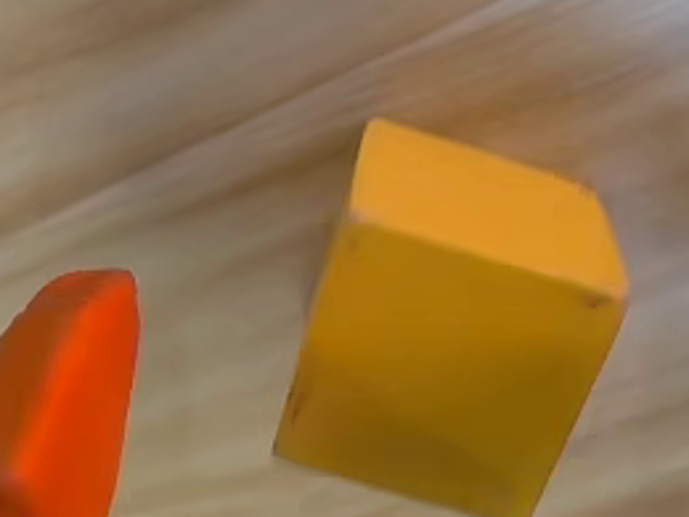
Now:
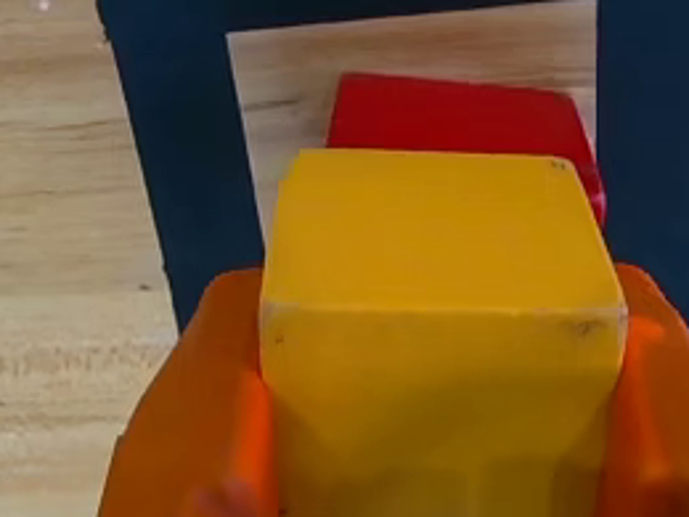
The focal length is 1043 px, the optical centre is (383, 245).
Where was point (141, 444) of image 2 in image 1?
on the gripper
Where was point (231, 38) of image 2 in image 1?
out of view
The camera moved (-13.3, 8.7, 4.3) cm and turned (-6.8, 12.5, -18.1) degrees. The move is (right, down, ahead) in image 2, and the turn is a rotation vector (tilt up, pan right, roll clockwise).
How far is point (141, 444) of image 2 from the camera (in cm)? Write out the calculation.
In image 1: it moves with the camera, so can't triangulate
Estimated depth ~ 10.8 cm
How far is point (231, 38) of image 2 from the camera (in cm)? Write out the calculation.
In image 1: out of view, so can't triangulate
Estimated depth ~ 17.6 cm
